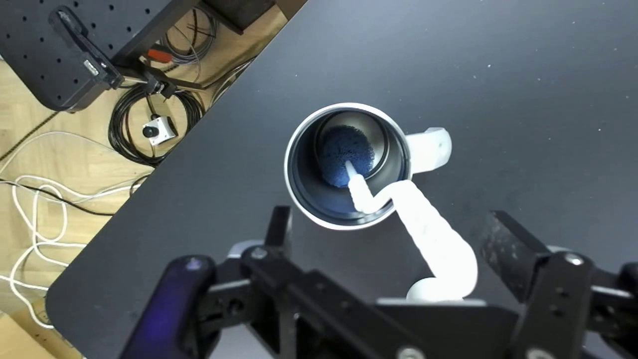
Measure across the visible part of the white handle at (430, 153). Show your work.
Physical size: about 2.7 cm
Edge pixels: (427, 129), (433, 169)
Size in pixels = sqrt((433 - 427)^2 + (169 - 129)^2) = 40 px
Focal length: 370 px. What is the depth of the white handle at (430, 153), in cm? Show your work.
Depth = focal length * physical size / size in pixels = 370 * 2.7 / 40 = 25.0 cm
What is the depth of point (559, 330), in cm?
7.7
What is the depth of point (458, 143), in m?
0.456
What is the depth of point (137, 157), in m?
1.281
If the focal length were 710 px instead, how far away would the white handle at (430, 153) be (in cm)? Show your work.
Depth = focal length * physical size / size in pixels = 710 * 2.7 / 40 = 47.9 cm
